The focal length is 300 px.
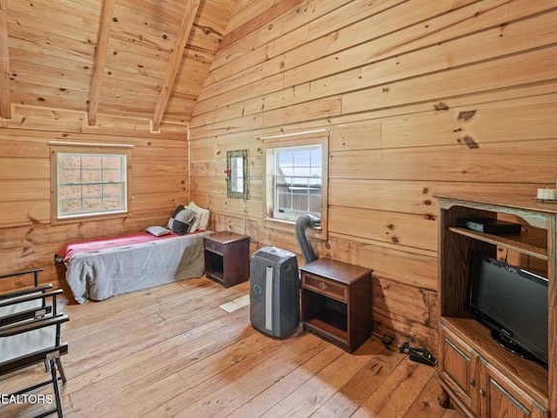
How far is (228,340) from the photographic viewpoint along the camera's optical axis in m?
2.65

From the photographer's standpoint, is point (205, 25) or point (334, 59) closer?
point (334, 59)

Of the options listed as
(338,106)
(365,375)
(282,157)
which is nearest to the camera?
(365,375)

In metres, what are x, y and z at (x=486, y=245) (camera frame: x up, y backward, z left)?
(-0.23, -1.96, -1.34)

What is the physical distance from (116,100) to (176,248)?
2.21m

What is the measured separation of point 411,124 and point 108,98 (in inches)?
153

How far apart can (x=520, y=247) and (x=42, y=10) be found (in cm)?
447

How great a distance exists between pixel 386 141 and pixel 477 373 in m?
1.70

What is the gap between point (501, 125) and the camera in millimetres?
1937

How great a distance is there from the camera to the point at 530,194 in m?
1.84

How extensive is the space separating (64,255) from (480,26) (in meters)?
4.71

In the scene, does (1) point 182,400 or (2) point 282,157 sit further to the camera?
(2) point 282,157

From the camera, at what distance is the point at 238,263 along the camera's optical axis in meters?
3.95

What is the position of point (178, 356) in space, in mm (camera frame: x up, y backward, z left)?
(-1177, -2416, 796)

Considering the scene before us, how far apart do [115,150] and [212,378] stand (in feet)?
11.8

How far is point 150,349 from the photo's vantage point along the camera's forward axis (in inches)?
98.9

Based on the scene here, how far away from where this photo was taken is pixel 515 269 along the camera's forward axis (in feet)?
5.10

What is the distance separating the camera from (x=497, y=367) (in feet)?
4.72

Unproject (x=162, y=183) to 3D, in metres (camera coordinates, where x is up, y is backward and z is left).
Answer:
(0.41, -4.92, 1.89)

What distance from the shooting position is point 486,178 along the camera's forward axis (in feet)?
6.58

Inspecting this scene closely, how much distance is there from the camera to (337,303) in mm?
2999

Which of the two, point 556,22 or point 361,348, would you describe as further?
point 361,348

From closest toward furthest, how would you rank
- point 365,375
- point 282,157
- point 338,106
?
point 365,375, point 338,106, point 282,157
